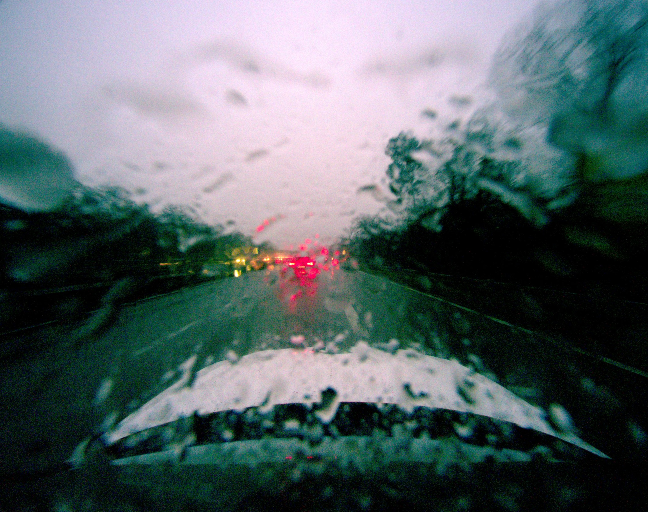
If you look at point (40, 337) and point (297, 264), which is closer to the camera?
point (40, 337)

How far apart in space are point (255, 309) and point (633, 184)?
9320 mm

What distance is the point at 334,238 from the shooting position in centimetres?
5077

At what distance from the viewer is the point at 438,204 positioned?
25099 mm

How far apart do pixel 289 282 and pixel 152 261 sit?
7.42 metres

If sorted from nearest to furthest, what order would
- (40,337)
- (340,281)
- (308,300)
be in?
(40,337) < (308,300) < (340,281)

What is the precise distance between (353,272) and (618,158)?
45574 mm

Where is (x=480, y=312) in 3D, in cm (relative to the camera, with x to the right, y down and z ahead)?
(406, 152, 649)

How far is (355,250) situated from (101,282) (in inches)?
1714

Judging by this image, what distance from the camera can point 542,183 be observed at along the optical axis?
5711 millimetres

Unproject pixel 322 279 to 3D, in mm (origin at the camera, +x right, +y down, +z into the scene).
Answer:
(-387, 1642, 16259)

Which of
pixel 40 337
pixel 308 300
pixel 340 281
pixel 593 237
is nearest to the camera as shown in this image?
pixel 40 337

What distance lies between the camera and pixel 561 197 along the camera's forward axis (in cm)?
552

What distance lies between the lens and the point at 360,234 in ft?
165

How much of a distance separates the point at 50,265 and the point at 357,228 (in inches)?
1776

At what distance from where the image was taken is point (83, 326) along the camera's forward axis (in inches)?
221

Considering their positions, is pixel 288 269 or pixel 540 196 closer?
pixel 540 196

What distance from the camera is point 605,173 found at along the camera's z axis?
513cm

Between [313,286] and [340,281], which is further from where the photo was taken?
[340,281]

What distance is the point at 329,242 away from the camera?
50.7 m

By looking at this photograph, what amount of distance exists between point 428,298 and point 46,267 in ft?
42.1

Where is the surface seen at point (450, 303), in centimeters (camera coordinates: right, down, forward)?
(397, 156, 786)

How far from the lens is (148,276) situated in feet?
39.0
